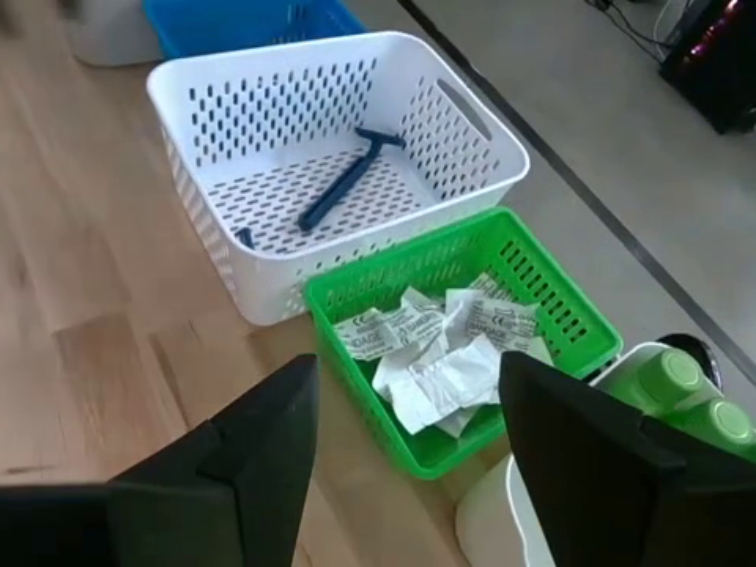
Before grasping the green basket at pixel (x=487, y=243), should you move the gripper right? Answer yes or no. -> Yes.
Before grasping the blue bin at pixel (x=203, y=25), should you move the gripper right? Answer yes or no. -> No.
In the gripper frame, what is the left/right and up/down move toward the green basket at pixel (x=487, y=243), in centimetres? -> Go 6.8 cm right and 3.9 cm down.
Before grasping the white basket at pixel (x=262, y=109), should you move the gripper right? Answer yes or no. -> No.
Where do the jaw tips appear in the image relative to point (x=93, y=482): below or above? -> In the image, the jaw tips are above point (x=93, y=482).
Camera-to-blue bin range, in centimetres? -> Approximately 39.0 cm.
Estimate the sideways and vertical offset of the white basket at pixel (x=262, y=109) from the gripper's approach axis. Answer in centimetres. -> Shift 8.3 cm left and 4.5 cm up.
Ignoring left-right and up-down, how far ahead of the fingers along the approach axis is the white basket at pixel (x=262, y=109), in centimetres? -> Approx. 26.5 cm.
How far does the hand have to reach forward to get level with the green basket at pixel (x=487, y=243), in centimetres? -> About 23.1 cm, forward only.
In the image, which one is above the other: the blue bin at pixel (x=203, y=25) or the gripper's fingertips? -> In the image, the blue bin at pixel (x=203, y=25) is above the gripper's fingertips.
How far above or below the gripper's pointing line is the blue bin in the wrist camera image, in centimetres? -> Moving 10.4 cm up aligns it.
